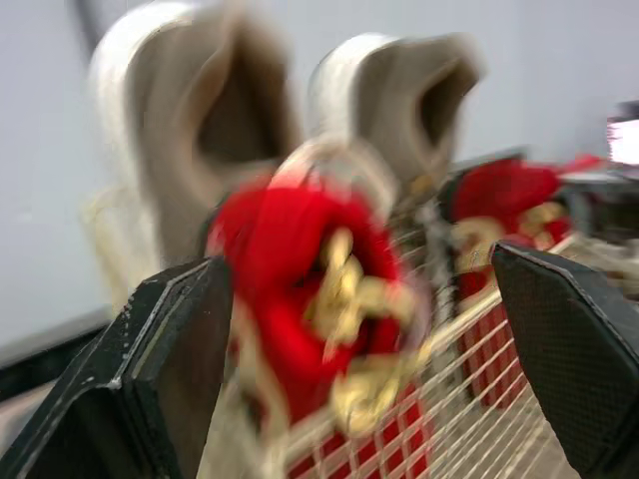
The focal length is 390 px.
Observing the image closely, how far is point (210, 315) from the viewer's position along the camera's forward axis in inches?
3.13

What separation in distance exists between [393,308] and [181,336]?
0.075m

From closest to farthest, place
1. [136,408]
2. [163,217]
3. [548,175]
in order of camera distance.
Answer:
[136,408]
[163,217]
[548,175]

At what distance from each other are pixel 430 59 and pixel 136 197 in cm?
19.1

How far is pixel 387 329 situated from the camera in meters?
0.128

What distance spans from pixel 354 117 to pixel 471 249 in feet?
0.391

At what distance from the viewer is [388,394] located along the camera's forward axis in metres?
0.129

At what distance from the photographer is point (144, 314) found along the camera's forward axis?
0.065m

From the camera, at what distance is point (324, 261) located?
123 mm

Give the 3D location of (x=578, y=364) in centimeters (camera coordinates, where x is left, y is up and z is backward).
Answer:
(-4.4, -2.2, -6.8)

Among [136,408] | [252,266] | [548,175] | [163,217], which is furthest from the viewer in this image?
[548,175]

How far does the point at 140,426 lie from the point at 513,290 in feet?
0.265

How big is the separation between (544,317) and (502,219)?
183 mm

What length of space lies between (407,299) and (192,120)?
113 mm

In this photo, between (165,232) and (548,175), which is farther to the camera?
(548,175)

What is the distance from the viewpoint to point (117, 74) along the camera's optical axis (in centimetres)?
16.2

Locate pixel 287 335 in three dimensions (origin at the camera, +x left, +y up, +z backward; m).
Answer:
(0.011, -0.029, -0.118)

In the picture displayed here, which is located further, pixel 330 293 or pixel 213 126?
pixel 213 126

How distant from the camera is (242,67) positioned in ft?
0.585

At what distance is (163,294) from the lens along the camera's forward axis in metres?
0.070

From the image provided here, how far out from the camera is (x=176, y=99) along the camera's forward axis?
0.159 metres

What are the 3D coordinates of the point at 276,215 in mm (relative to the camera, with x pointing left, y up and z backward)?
(14, 7, -117)
